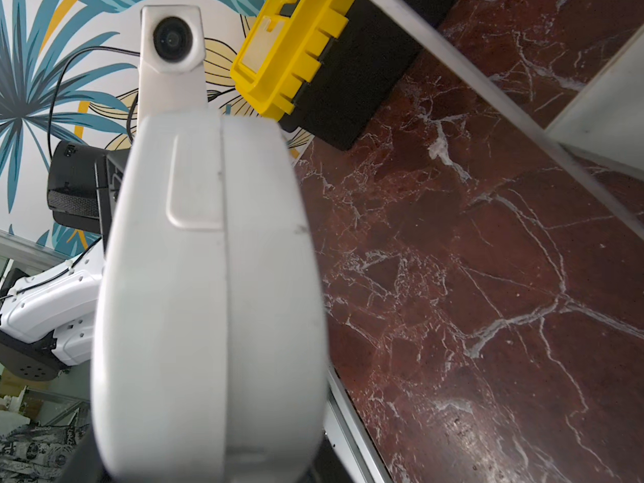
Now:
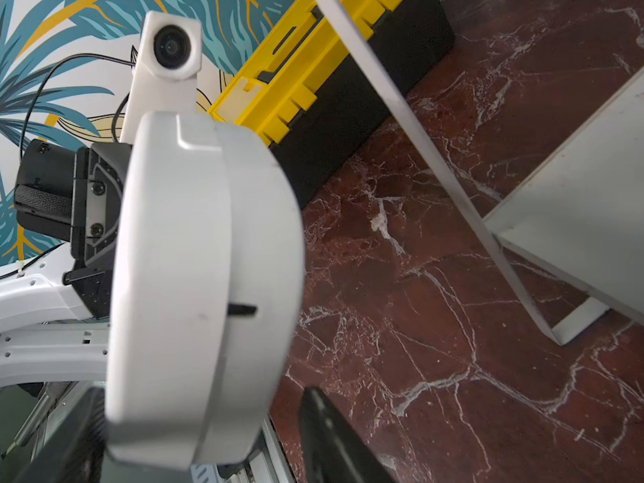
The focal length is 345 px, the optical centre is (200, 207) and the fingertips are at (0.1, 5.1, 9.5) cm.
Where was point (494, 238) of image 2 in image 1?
[564, 149]
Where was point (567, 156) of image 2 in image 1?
out of view
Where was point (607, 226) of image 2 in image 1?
out of view
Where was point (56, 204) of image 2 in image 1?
[85, 206]
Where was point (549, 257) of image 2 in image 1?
[640, 161]
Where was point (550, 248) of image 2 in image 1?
[641, 150]
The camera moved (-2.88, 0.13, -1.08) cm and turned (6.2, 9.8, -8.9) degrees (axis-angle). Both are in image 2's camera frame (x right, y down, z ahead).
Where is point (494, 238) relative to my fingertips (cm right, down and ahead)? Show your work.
In image 1: (564, 149)
Lens distortion: small
Corrected for the turn = (564, 149) rotated by (-6.2, -9.8, 8.9) degrees = (458, 237)
Parallax in x = 458 − 494 = -36 px
Pixels from centre = 458 − 200 = 258 px
Depth = (focal length × move right − pixels from centre × move ahead) / parallax = (345 × (-2.88) − 258 × (-1.08)) / (-36) = (-993.6 − (-278.64)) / (-36) = -714.96 / (-36) = 19.9 cm
Right of the camera = (x − centre x) × depth / focal length = (494 − 200) × 19.9 / 345 = 17.0 cm
Down from the camera = (y − centre y) × depth / focal length = (238 − 207) × 19.9 / 345 = 1.8 cm
From the fingertips = (right, down, depth) − fingertips = (17.0, 1.8, 19.9) − (0.1, 5.1, 9.5) = (16.9, -3.3, 10.4) cm
Between the fingers? no
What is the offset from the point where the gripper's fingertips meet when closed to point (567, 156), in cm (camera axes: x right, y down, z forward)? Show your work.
In image 1: out of view, so can't triangulate
Depth ≈ 18.5 cm
Right of the camera ≈ 19.7 cm
Down from the camera ≈ -2.5 cm
From the fingertips = (right, down, depth) − fingertips = (19.7, -2.5, 18.5) − (0.1, 5.1, 9.5) = (19.6, -7.6, 9.0) cm
Between the fingers? no
